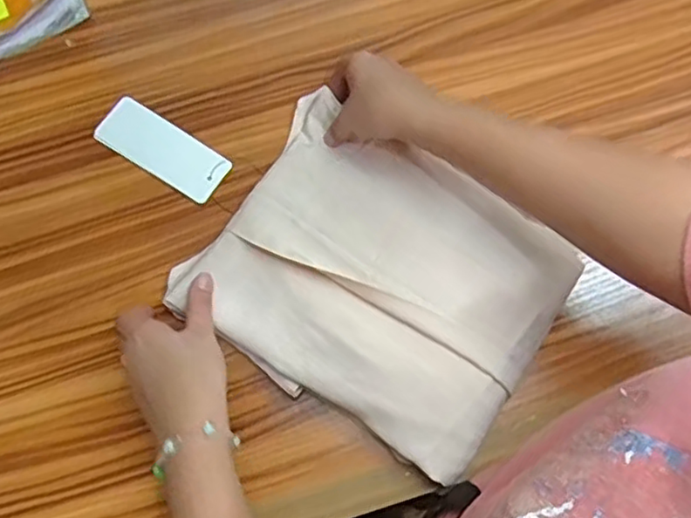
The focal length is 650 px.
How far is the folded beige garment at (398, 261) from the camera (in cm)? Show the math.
Edges: (242, 202), (521, 378)
Actual size ≈ 25.2 cm
Size in the image = √((521 − 242)² + (378 − 202)²) = 330 px
Depth = focal length × actual size ÷ size in the image = 650 × 25.2 ÷ 330 = 49.6 cm
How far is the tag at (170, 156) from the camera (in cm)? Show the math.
Edges: (107, 114), (219, 184)
Actual size ≈ 11.4 cm
Size in the image = √((219 − 107)² + (184 − 114)²) = 132 px
Depth = focal length × actual size ÷ size in the image = 650 × 11.4 ÷ 132 = 56.1 cm
